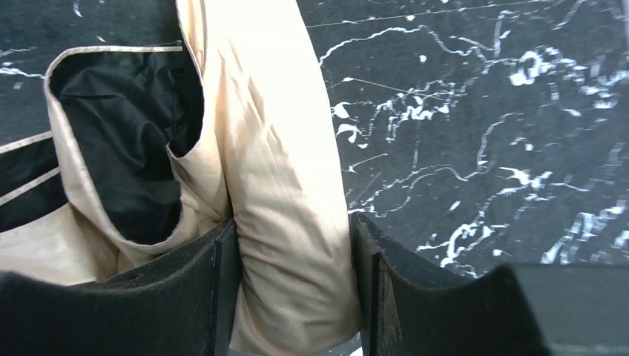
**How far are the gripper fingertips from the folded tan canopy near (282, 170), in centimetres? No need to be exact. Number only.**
4

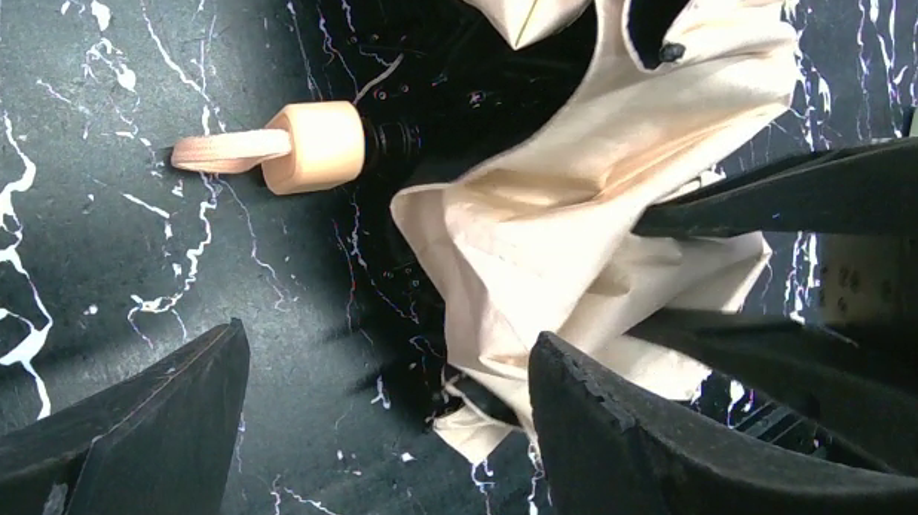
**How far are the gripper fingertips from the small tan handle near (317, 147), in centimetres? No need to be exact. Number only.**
8

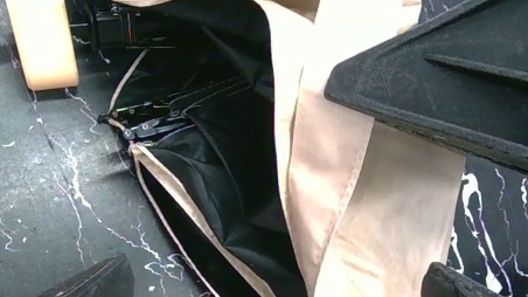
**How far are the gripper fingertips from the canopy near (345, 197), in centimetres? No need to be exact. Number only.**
5

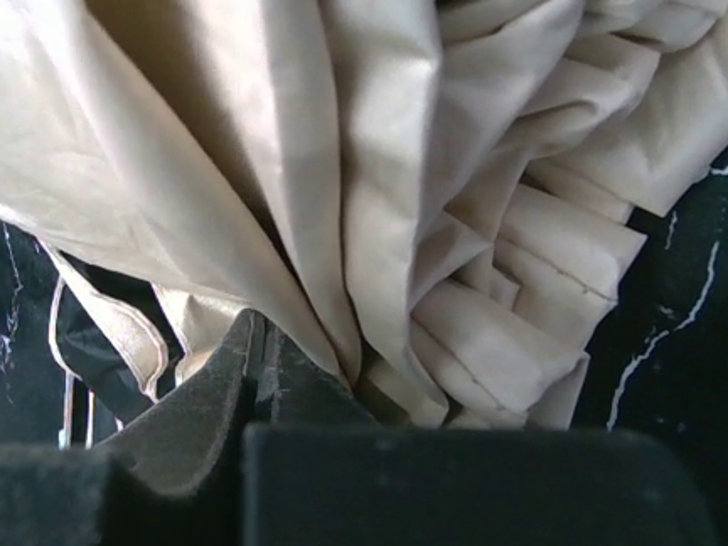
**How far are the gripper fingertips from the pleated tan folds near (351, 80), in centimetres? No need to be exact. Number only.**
7

